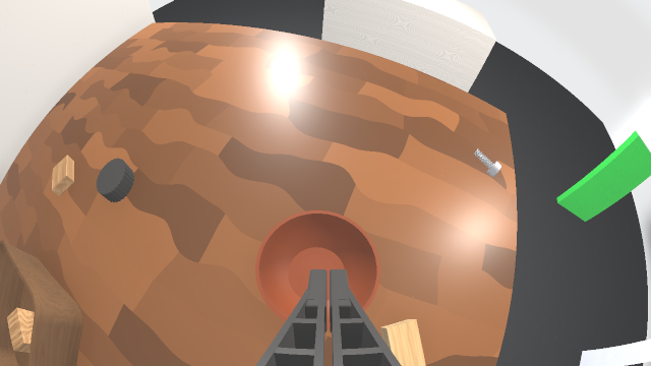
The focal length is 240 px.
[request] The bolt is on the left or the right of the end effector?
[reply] right
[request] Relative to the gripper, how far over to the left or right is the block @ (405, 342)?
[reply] 68 mm to the right
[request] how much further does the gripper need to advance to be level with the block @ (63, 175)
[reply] about 95 mm
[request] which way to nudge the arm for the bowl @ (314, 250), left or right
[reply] left
